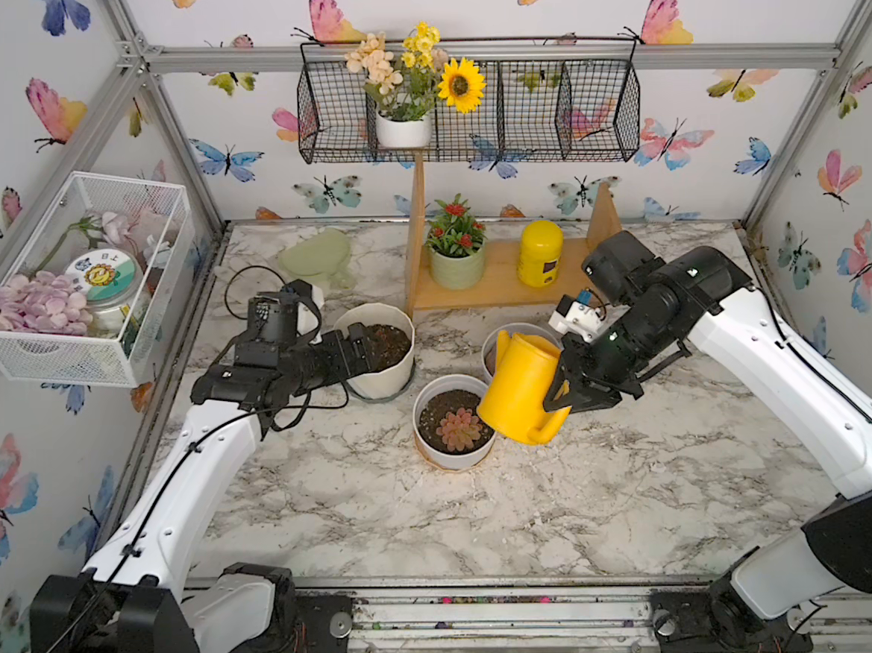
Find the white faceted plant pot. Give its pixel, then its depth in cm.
(389, 332), 96.1 cm
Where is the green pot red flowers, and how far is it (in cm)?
(456, 239), 93.8 cm
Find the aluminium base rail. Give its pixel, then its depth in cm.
(394, 619), 76.7 cm
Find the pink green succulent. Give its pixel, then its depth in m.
(458, 429), 0.824 m
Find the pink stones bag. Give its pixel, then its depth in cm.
(42, 301), 60.6 cm
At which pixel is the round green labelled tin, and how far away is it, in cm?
(103, 276), 66.6 cm
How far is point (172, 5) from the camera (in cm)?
89.6
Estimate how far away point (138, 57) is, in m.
0.927
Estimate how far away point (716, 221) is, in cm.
125.9
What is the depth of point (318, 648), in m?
0.741
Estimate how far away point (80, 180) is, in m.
0.755
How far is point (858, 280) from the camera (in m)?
0.943
